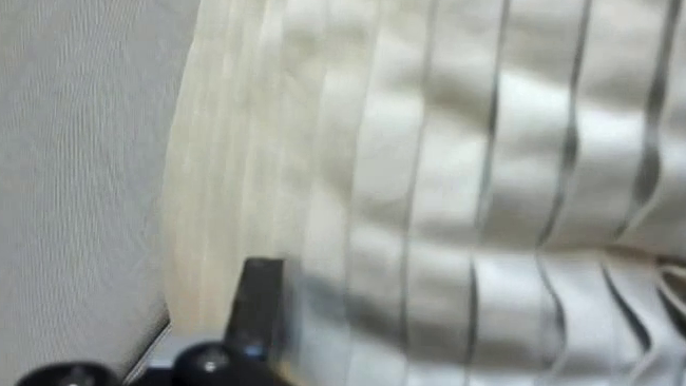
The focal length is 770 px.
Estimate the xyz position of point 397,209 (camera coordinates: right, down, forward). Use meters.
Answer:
(0.010, 0.003, 0.144)

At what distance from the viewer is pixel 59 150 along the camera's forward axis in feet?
1.717

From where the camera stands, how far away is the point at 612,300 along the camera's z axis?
0.141 m

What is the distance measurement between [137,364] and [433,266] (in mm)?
359

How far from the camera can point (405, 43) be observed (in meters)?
0.144

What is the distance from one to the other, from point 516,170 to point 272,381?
2.26 inches

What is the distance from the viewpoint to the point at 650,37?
13.1 centimetres

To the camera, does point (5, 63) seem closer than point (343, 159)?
No

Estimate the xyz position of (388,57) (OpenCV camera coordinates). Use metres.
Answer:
(0.008, -0.025, 0.145)

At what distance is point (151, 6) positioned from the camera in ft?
1.623

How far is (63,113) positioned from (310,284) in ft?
1.385

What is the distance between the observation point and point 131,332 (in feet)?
1.494

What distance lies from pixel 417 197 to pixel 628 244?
0.039 m

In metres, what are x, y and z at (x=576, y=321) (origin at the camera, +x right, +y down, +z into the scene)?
(0.041, 0.023, 0.137)

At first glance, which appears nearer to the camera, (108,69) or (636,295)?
(636,295)

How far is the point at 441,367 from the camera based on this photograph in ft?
0.476

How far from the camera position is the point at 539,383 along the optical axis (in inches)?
5.54

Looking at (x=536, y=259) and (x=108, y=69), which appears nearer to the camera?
(x=536, y=259)

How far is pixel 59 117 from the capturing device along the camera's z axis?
53.0cm
